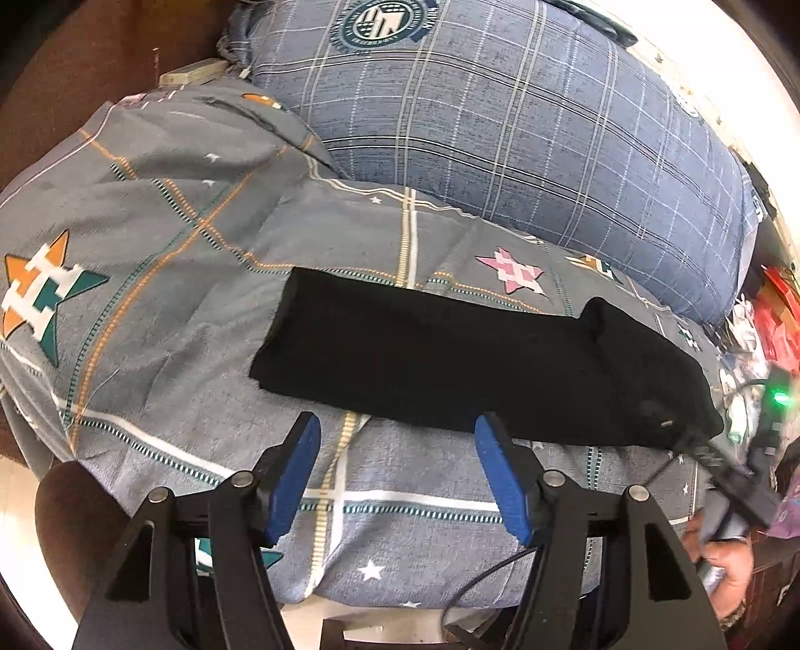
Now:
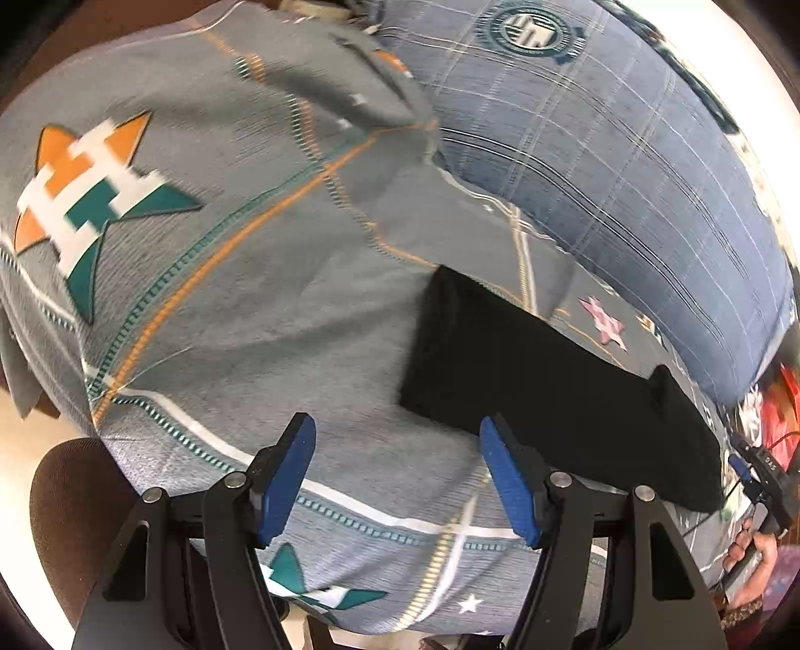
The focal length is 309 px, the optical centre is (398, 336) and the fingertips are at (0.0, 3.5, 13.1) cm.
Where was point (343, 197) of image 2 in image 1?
[219, 240]
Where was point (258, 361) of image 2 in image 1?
[166, 377]
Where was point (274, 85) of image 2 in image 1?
[145, 174]
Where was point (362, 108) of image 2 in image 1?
[220, 163]
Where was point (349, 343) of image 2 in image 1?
[226, 349]
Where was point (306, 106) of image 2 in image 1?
[171, 182]
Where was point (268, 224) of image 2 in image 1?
[156, 277]
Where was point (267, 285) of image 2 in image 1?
[161, 320]
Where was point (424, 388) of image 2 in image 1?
[276, 373]
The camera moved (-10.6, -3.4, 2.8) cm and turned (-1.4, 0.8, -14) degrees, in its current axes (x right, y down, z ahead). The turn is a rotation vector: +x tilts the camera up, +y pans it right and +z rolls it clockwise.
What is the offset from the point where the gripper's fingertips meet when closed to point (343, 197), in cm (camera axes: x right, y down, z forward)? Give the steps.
In image 1: (219, 240)
Lens distortion: too large to triangulate
Estimated depth ≈ 21.4 cm
Right of the camera ≈ -4.2 cm
Down from the camera ≈ -10.6 cm
Offset = (right, down, depth) - fingertips = (-4.2, -10.6, 21.4) - (0.0, 3.5, 13.1) = (-4.2, -14.1, 8.3) cm
Between the fingers? no
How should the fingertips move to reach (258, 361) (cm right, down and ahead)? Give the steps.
In image 1: (166, 377)
Lens distortion: too large to triangulate
Estimated depth ≈ 15.4 cm
Right of the camera ≈ -7.6 cm
Down from the camera ≈ 1.3 cm
Offset = (right, down, depth) - fingertips = (-7.6, 1.3, 15.4) - (0.0, 3.5, 13.1) = (-7.6, -2.2, 2.3) cm
Between the fingers? no
